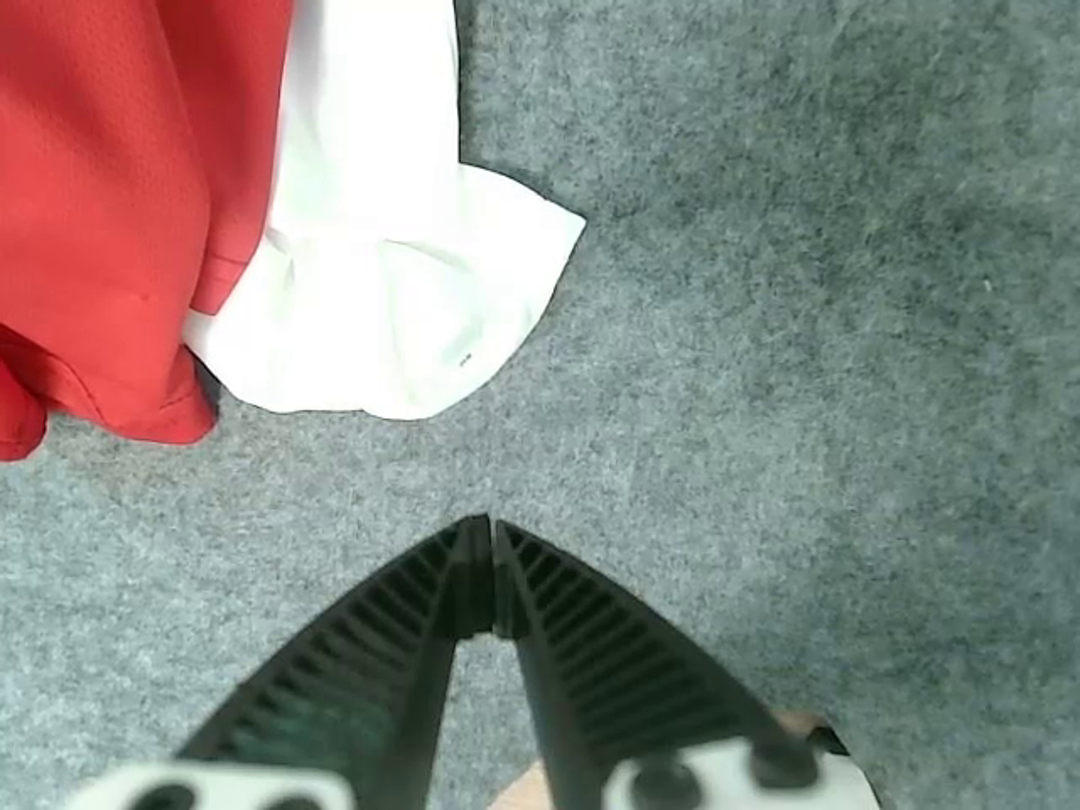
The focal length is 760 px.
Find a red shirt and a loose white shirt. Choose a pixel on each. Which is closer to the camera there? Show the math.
Red shirt: at (118, 188), depth ≈ 15.2 cm
Loose white shirt: at (380, 253), depth ≈ 20.1 cm
Depths: 15.2 < 20.1
Closer to the camera: red shirt
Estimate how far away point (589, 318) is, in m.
0.22
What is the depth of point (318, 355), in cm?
20.1
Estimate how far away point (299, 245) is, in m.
0.20
